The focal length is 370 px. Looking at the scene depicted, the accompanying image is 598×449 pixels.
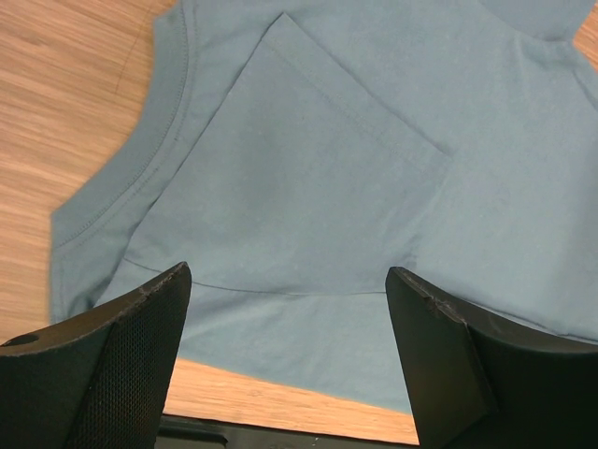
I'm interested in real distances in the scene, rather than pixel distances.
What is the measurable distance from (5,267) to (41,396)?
9.64 inches

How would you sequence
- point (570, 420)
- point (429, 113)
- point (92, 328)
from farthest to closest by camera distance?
point (429, 113), point (92, 328), point (570, 420)

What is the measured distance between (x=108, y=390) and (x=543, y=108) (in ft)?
1.284

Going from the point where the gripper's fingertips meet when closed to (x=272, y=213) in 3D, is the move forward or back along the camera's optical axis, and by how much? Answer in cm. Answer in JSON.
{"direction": "forward", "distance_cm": 13.8}

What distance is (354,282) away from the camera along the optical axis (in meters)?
0.319

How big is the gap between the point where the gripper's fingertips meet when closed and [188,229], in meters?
0.148

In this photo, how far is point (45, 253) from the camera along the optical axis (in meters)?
0.252

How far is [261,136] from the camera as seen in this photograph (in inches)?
10.70

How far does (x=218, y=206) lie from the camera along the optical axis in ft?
0.901

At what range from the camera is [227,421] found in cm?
31.9

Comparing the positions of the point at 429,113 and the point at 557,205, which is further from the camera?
the point at 557,205

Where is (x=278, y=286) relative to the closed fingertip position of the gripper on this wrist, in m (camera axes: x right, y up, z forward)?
(-0.014, -0.031, 0.153)

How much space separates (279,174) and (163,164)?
0.278ft

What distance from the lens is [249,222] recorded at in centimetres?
28.4

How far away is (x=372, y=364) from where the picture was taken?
0.344 meters

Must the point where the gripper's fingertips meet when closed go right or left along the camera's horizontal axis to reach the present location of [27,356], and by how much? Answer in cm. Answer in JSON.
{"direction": "left", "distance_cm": 4.0}

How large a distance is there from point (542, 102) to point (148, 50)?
0.333 meters

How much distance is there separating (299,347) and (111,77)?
25.1cm

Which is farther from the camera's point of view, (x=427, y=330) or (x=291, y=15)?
(x=291, y=15)

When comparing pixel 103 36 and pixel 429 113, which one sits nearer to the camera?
pixel 103 36

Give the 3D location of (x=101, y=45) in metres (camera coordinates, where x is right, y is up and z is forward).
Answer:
(-0.128, 0.117, 0.234)

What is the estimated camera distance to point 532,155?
0.339 metres

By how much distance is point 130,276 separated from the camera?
0.269m

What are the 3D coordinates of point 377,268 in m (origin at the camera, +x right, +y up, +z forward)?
(0.068, -0.037, 0.322)

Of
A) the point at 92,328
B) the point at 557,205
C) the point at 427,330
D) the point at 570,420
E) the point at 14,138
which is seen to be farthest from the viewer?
the point at 557,205

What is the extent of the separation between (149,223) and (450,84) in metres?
0.264

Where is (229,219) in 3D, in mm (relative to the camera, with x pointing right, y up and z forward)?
(-54, 5, 279)
